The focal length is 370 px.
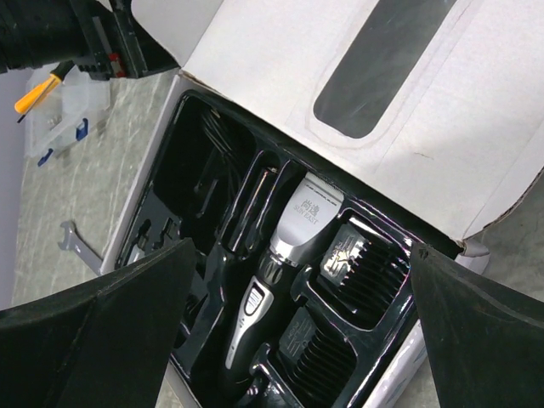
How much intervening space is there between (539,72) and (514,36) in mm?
23

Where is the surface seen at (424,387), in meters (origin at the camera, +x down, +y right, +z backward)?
(0.113, 0.094, -0.218)

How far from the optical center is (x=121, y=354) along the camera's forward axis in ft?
0.327

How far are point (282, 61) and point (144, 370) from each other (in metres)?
0.204

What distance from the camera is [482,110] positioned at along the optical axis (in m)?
0.156

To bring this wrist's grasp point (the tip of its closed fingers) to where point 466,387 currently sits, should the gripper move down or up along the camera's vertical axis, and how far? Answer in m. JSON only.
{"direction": "down", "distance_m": 0.028}

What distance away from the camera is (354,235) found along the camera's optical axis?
0.667ft

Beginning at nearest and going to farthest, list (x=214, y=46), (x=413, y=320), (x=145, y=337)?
(x=145, y=337) < (x=413, y=320) < (x=214, y=46)

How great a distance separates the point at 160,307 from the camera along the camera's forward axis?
4.82 inches

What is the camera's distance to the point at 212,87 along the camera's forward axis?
28.6cm

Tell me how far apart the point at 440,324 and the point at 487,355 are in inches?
1.17

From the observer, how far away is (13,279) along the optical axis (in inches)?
29.00

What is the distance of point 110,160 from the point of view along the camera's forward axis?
52.0 cm

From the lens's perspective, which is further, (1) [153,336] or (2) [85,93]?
(2) [85,93]

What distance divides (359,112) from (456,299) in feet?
0.438

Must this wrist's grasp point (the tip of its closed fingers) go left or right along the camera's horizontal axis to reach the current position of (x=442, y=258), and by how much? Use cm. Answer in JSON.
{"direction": "right", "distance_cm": 4.4}

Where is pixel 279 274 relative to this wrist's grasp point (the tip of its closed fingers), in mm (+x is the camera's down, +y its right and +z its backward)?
(27, -6, -89)

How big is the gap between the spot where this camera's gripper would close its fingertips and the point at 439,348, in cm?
6.3

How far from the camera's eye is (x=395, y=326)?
17.7 centimetres

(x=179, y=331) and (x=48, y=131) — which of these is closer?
(x=179, y=331)

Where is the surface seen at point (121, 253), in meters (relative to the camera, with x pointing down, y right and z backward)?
(0.047, -0.141, -0.366)

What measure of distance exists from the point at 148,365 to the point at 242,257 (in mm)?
150

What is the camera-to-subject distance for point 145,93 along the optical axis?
475 millimetres

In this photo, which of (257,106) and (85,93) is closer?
(257,106)

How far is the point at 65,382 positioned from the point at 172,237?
0.247 m

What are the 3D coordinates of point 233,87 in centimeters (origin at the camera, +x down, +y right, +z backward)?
(-8.4, -2.7, -27.1)

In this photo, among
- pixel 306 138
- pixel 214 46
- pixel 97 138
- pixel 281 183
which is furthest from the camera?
pixel 97 138
